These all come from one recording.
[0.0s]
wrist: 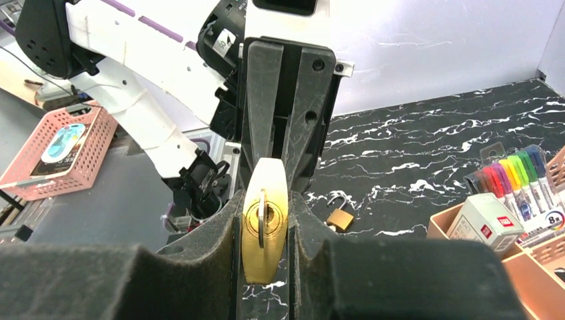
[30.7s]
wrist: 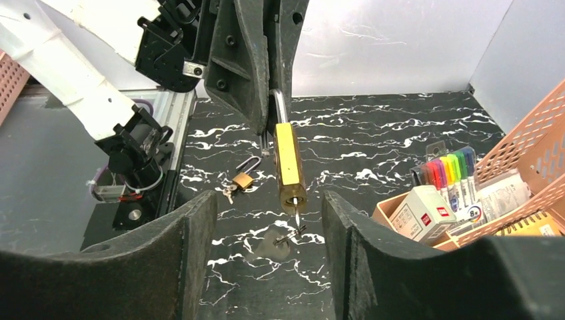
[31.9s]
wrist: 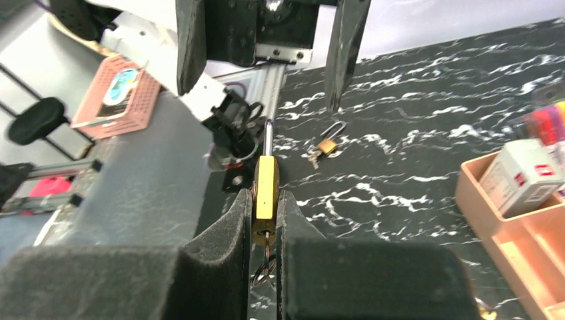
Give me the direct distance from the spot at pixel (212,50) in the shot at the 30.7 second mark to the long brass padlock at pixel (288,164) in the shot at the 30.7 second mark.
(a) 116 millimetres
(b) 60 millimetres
(a) 116 millimetres
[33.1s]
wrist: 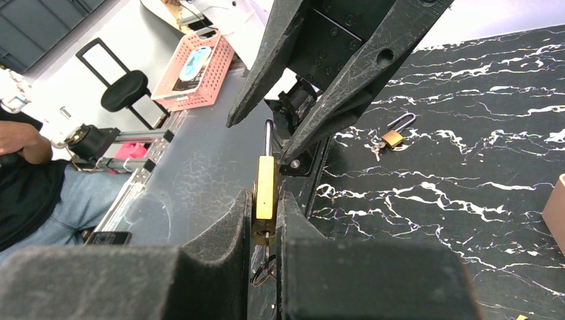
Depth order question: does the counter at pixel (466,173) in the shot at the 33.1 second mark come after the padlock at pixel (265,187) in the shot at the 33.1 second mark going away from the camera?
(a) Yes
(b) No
(a) Yes
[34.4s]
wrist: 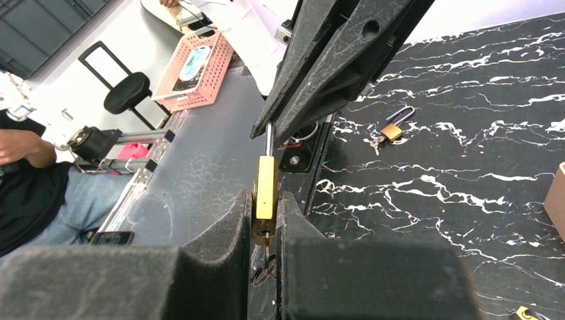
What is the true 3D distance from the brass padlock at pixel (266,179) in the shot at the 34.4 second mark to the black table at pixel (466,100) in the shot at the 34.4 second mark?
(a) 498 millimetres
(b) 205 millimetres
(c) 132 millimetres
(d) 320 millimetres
(a) 498 millimetres
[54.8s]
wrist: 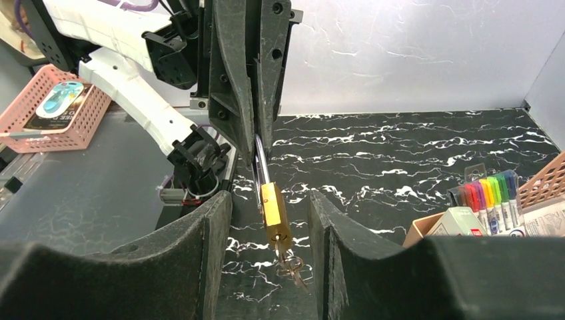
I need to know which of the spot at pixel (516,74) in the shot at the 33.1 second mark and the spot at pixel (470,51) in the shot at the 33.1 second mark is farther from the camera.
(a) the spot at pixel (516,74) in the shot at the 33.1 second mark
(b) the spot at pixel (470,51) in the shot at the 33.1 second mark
(b) the spot at pixel (470,51) in the shot at the 33.1 second mark
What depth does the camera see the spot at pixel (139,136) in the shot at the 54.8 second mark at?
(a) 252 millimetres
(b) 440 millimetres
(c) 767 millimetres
(c) 767 millimetres
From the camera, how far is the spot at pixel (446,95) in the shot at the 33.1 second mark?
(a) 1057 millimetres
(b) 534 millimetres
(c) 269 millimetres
(b) 534 millimetres
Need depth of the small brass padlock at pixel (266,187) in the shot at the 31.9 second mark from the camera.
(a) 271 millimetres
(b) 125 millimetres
(b) 125 millimetres
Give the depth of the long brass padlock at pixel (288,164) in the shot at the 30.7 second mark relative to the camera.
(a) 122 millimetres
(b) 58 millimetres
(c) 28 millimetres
(a) 122 millimetres
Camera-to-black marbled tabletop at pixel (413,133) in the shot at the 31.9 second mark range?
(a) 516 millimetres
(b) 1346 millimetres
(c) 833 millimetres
(a) 516 millimetres
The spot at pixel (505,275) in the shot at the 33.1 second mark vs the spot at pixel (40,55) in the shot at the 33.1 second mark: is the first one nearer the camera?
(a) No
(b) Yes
(b) Yes
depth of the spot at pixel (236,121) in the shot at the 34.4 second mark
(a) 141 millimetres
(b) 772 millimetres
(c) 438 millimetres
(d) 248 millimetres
(b) 772 millimetres
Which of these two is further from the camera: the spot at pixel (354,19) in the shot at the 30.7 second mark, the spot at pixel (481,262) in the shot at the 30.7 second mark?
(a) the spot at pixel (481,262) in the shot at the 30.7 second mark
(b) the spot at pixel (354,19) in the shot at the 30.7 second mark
(b) the spot at pixel (354,19) in the shot at the 30.7 second mark
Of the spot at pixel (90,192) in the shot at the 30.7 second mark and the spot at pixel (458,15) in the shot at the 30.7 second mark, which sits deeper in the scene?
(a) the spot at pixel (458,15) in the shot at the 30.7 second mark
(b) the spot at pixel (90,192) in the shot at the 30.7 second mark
(a) the spot at pixel (458,15) in the shot at the 30.7 second mark
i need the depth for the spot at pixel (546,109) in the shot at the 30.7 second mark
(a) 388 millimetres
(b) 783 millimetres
(a) 388 millimetres
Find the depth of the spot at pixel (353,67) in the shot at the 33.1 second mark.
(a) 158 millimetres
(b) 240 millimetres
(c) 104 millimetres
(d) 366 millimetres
(a) 158 millimetres
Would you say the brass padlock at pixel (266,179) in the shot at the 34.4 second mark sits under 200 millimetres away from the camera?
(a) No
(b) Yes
(b) Yes
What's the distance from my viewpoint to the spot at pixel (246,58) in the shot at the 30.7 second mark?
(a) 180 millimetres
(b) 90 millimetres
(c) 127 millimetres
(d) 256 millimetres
(a) 180 millimetres
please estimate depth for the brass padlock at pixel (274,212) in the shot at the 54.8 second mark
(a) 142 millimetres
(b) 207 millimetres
(a) 142 millimetres
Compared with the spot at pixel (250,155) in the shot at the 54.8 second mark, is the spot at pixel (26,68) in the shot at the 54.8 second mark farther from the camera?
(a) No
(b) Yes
(b) Yes
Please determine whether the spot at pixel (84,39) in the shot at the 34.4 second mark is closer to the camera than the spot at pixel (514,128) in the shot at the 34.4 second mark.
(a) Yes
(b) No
(b) No
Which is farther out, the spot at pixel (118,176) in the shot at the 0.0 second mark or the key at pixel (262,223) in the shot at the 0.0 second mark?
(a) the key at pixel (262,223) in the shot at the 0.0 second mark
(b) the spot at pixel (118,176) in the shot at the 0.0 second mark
(b) the spot at pixel (118,176) in the shot at the 0.0 second mark
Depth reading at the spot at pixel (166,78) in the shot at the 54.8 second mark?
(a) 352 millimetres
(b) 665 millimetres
(a) 352 millimetres
